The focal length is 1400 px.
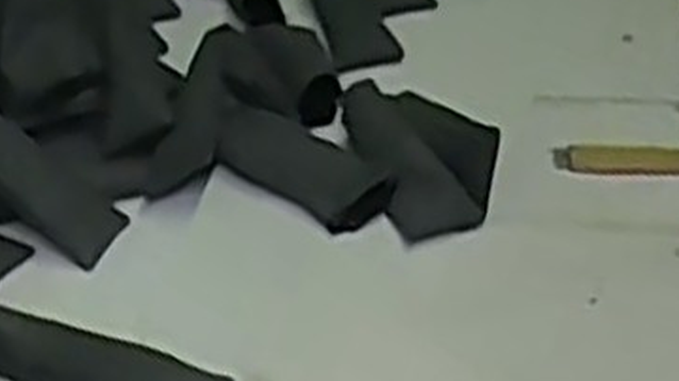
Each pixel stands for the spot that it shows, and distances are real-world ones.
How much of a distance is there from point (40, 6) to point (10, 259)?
0.14 m

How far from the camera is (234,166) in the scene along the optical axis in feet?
2.40

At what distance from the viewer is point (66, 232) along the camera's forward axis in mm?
677

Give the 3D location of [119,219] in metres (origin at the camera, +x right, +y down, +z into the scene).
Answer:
(-0.111, 0.015, 0.701)

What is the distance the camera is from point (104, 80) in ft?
2.45

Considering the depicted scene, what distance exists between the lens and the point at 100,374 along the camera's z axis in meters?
0.60

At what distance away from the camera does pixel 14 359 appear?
0.61m

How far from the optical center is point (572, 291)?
659 mm

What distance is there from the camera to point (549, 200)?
27.84 inches

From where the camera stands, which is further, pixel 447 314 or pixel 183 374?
pixel 447 314

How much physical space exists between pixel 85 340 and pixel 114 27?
227 mm

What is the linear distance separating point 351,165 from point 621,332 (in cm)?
15.7

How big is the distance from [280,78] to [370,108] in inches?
2.53

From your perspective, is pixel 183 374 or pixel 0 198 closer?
pixel 183 374

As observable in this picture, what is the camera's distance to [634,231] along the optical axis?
67.9 centimetres

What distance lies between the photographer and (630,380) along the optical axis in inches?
25.06

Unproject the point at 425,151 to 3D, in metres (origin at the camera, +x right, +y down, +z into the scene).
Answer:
(0.043, -0.019, 0.707)

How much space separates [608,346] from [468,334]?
6.5 centimetres

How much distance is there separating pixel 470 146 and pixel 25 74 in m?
0.24

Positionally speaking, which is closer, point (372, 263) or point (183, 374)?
point (183, 374)

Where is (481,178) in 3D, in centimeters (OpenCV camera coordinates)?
(7.1, -0.6, 69.8)
